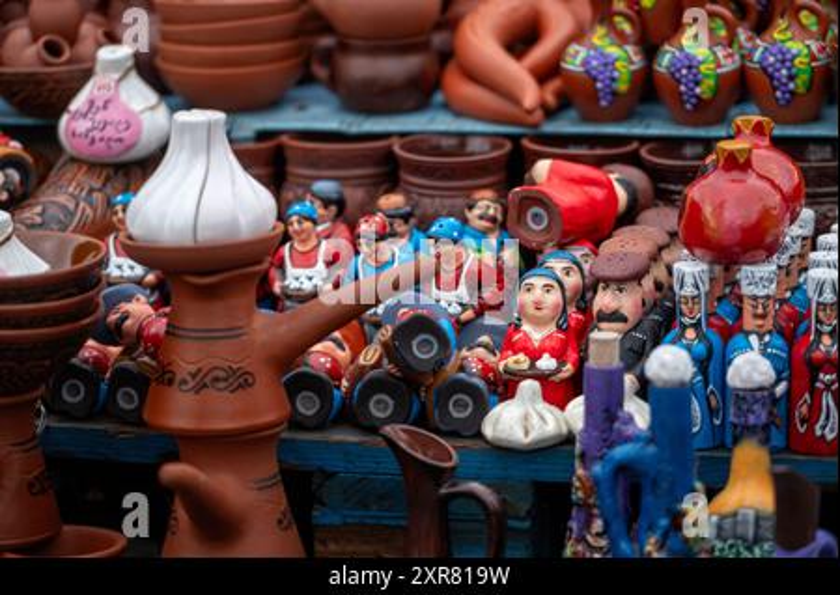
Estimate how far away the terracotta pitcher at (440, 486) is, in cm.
312.7
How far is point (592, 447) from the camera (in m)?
3.031
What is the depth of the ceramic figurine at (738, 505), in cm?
292.0
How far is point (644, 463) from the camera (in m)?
2.924
